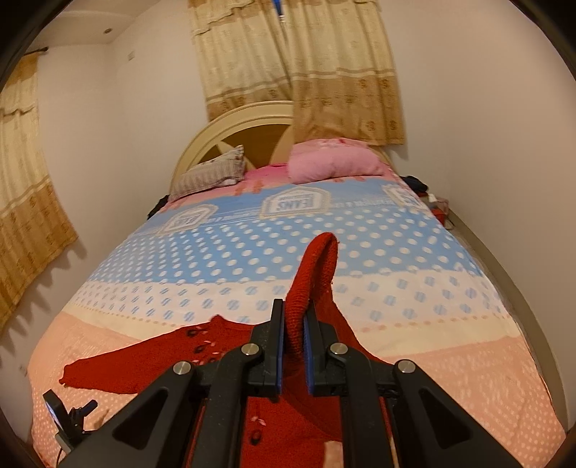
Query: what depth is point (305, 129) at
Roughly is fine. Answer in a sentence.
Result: From the viewpoint of this photo, point (305, 129) is 144 centimetres away.
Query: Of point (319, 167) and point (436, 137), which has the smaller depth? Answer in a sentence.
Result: When point (319, 167) and point (436, 137) are compared by distance to the camera, the closer is point (319, 167).
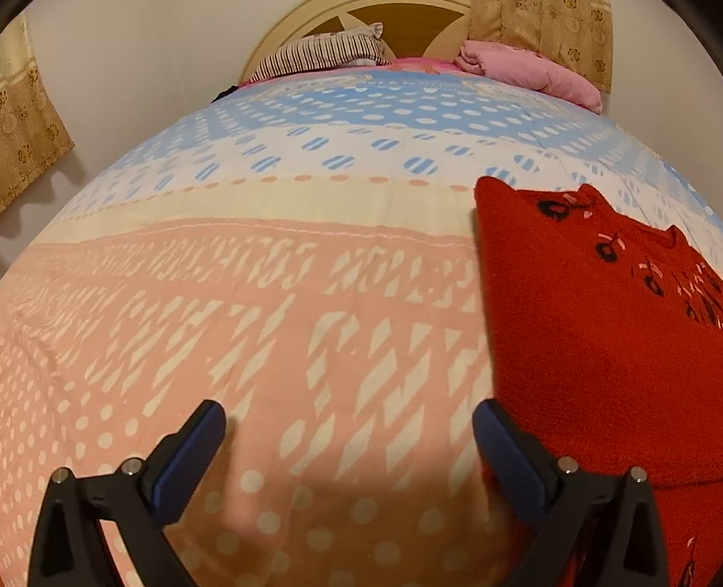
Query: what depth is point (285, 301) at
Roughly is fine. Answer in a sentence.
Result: From the viewpoint of this photo, point (285, 301) is 15 centimetres away.
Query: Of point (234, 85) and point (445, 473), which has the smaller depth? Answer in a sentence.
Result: When point (234, 85) and point (445, 473) are compared by distance to the camera, the closer is point (445, 473).
